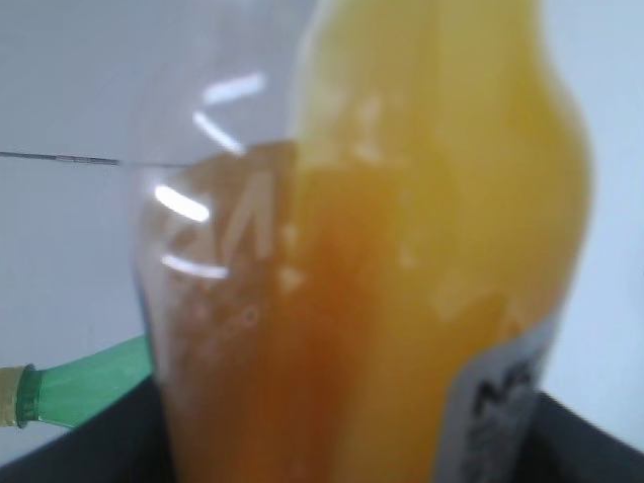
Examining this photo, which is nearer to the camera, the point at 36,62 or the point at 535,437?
the point at 535,437

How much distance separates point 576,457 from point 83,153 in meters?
0.347

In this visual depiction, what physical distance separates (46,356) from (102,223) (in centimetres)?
11.3

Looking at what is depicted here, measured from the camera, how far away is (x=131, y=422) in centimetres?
7.7

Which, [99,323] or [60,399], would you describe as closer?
[60,399]

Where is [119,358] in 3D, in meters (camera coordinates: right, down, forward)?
(-0.112, 0.065, 0.282)

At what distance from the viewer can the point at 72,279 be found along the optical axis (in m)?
0.363

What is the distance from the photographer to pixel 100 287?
1.187 feet

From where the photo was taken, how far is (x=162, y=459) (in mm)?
74

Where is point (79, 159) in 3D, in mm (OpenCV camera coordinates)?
(-165, -56, 341)

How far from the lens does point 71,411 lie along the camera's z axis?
26.7cm

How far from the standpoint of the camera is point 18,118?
0.329 metres

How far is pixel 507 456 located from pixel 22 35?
1.186 feet

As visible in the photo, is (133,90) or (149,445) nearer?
(149,445)

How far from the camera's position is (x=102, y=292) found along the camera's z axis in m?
0.362

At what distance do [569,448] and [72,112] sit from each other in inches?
13.77

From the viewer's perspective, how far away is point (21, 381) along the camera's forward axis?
0.863 feet

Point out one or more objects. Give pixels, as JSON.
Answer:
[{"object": "bottle", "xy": [404, 261]}]
